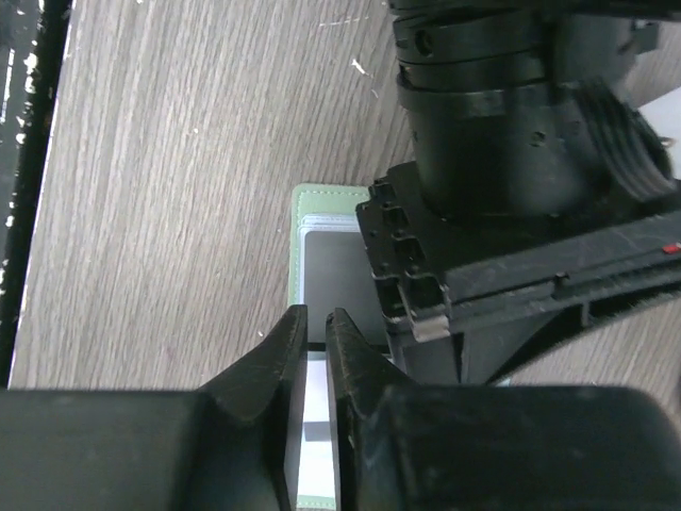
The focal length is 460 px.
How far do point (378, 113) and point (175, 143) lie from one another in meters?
0.086

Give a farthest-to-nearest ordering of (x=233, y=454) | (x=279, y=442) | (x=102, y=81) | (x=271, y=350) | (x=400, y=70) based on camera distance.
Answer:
(x=102, y=81)
(x=400, y=70)
(x=271, y=350)
(x=279, y=442)
(x=233, y=454)

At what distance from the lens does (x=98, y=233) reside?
0.196m

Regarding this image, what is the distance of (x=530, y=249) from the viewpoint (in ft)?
0.372

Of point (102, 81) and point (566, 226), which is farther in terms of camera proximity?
point (102, 81)

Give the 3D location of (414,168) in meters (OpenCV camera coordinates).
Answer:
(0.027, -0.031, 0.168)

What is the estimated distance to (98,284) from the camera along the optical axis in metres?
0.200

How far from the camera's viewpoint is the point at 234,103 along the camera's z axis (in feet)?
0.619

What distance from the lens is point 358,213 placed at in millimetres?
162

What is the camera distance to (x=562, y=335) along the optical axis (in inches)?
5.95

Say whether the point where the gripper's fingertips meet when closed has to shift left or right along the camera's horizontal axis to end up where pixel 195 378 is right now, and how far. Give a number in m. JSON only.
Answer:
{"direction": "left", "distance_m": 0.059}

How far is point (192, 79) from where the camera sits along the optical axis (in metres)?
0.186

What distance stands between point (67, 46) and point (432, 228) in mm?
163

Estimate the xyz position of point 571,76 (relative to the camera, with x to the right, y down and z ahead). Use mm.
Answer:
(51, -39, 102)

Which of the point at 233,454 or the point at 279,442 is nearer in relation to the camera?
the point at 233,454

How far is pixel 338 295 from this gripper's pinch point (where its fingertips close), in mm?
47

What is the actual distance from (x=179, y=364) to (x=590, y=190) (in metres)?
0.179

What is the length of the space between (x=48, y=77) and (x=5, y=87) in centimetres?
1.8

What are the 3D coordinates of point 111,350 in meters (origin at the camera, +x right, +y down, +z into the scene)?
(-0.106, 0.044, 0.207)

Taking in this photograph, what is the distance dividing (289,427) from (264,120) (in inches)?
5.34

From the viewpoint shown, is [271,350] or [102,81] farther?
[102,81]

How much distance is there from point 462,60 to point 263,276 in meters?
0.128

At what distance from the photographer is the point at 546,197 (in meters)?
0.117

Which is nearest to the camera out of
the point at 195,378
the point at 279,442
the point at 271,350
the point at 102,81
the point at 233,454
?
the point at 233,454

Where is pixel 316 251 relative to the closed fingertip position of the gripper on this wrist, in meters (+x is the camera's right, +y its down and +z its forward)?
(-0.001, -0.021, 0.042)

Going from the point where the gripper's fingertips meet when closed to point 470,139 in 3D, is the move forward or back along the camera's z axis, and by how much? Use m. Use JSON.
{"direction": "back", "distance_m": 0.034}

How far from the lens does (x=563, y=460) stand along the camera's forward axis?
0.104ft
